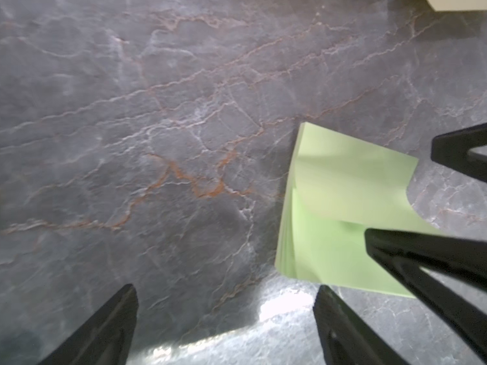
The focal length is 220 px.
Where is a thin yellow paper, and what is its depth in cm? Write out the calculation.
Pixel: (350, 162)
Endpoints: (347, 286), (375, 144)
Size in the image = √((375 − 347)² + (286 − 144)²) = 145 px
True size ≈ 8.1 cm
Depth = focal length × true size ÷ size in the image = 220 × 8.1 ÷ 145 = 12.3 cm
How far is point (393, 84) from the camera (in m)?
0.141
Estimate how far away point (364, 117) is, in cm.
13.4
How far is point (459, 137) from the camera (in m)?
0.119
